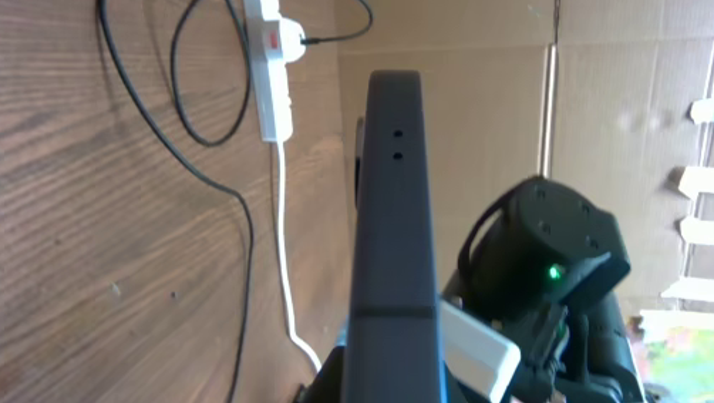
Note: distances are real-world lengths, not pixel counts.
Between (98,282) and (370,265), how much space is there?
32.7cm

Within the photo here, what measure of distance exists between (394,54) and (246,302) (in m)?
0.63

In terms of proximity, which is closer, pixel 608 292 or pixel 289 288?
pixel 608 292

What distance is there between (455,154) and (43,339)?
2.761 ft

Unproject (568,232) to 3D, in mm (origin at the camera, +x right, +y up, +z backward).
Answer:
(111, -17, -240)

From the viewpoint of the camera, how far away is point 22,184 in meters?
0.28

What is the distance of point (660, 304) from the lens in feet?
3.30

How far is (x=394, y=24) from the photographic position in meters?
0.96

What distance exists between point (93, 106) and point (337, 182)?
665 mm

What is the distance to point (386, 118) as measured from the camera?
0.10 m

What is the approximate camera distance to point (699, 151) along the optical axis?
2.965 ft

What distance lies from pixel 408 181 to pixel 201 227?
1.371 feet

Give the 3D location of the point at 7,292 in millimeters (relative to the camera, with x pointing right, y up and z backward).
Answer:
(-202, -53, -270)

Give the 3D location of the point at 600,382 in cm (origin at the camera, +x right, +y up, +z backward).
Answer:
(15.3, -11.4, -28.3)

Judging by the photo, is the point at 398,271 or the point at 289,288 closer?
the point at 398,271

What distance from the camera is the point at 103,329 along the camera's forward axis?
342mm

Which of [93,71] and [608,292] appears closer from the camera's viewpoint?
[608,292]

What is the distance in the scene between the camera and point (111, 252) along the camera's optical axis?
0.35 meters

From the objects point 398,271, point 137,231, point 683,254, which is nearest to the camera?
point 398,271

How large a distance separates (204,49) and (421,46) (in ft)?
1.92

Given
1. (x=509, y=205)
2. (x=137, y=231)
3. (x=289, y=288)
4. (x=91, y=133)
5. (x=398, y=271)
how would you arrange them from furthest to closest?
1. (x=289, y=288)
2. (x=137, y=231)
3. (x=91, y=133)
4. (x=509, y=205)
5. (x=398, y=271)

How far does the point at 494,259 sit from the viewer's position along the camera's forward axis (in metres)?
0.25

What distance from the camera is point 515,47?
920 mm
